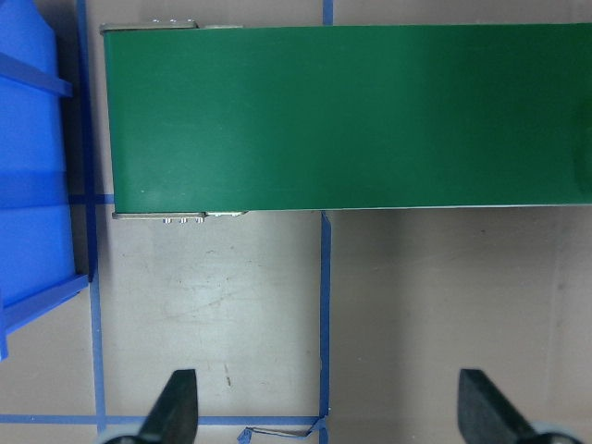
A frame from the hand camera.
How far are you from the blue bin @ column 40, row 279? Measure from the fingertips. (in millimeters) No need to be exact. Leave out the unit. 323
